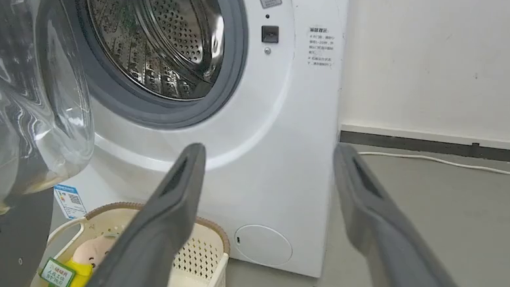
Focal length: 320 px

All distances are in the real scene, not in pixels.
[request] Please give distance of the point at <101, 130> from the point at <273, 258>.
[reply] 15.9 inches.
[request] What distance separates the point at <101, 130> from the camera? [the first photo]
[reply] 23.3 inches.
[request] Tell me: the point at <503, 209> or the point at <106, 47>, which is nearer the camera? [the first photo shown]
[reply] The point at <106, 47>.
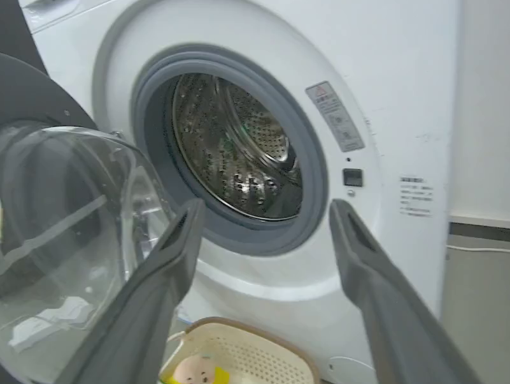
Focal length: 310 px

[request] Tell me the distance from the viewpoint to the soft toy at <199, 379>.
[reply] 21.7 inches.
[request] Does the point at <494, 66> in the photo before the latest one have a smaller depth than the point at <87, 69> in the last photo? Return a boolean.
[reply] False
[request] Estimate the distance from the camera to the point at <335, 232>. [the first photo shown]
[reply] 29.0 inches.
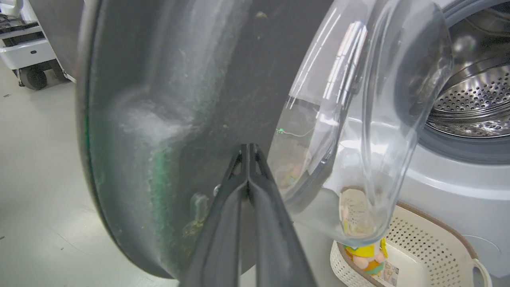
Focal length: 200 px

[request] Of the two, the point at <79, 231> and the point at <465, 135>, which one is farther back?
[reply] The point at <79, 231>.
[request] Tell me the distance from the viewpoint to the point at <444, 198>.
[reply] 17.6 inches.
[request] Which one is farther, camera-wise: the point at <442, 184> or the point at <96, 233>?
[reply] The point at <96, 233>.
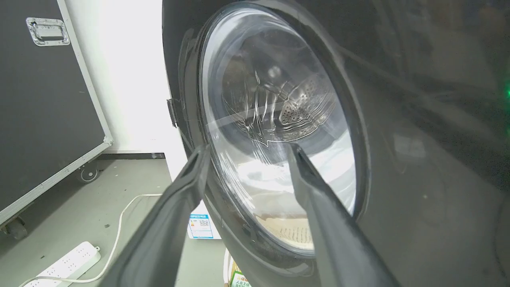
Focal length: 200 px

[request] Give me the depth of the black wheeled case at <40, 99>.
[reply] 28.6 inches.
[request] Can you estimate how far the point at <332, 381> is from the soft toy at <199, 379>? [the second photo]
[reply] 9.8 inches.
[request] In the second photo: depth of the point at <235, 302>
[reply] 23.9 inches.
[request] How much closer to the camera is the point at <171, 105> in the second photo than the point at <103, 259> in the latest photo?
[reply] 3.6 inches.
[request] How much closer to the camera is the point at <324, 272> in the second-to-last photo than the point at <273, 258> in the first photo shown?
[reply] 4.2 inches.
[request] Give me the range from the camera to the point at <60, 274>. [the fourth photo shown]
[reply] 21.9 inches.
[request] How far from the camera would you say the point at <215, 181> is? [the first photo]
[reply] 21.7 inches.
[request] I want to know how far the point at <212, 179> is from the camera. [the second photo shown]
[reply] 25.9 inches.
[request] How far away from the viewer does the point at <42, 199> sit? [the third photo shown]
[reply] 24.4 inches.
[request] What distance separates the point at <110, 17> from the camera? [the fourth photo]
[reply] 33.1 inches.
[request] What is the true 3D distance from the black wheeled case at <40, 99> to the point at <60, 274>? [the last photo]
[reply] 25.6 inches.
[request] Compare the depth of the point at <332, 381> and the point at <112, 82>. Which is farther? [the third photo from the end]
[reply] The point at <332, 381>.
